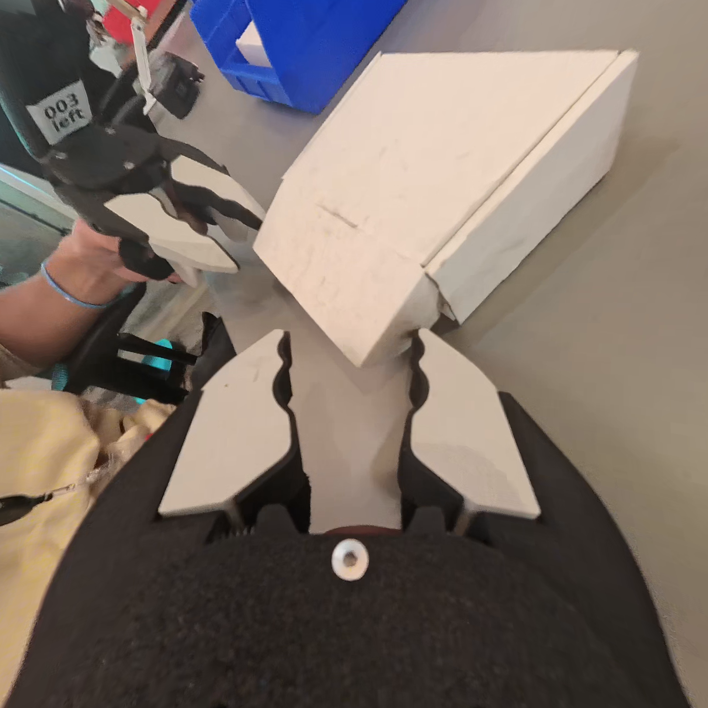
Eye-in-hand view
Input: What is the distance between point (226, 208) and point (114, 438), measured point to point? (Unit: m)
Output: 0.277 metres.
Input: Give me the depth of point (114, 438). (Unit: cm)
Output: 32.2 centimetres.
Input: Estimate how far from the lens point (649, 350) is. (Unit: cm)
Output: 11.9 centimetres.
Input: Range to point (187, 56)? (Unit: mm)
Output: 862 millimetres.
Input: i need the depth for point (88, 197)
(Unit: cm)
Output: 19.8 centimetres.
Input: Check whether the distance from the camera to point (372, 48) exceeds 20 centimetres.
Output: Yes.
